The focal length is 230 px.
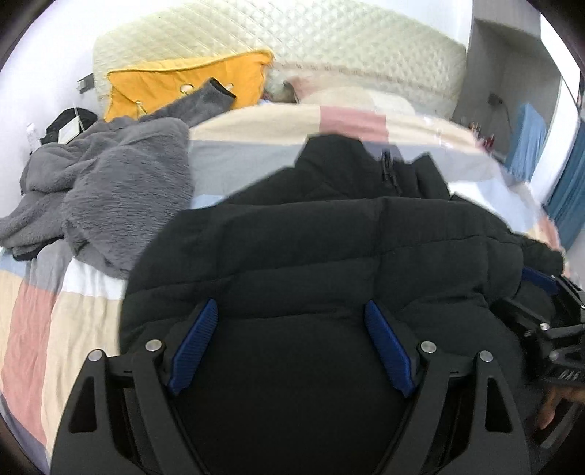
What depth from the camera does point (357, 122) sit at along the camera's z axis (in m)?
0.446

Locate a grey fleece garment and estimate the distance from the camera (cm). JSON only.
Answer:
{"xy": [110, 190], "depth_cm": 19.5}

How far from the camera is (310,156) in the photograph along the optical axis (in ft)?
0.806

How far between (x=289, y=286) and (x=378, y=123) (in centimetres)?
52.5

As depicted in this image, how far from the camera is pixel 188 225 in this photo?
116 millimetres

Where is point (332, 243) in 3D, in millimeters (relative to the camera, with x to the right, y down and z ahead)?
(20, 1, 105)

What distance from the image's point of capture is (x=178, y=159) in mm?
284

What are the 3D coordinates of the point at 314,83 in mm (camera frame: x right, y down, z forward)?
(83, -532, 624)

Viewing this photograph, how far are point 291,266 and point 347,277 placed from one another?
27 millimetres

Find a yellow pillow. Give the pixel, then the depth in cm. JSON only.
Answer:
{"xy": [165, 84], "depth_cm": 52.5}

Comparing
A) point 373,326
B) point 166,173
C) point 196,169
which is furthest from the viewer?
point 196,169

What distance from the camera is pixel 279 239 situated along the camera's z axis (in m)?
0.102

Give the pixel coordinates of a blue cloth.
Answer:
[527, 139]

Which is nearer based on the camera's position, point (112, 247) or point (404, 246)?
point (404, 246)

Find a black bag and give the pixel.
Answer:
(87,116)

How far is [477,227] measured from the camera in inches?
4.54

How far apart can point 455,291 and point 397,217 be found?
5.5 cm

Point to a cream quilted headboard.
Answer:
(329, 48)

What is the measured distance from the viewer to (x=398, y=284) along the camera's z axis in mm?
104

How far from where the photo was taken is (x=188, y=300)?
10.5 cm

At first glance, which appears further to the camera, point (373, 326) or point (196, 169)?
point (196, 169)
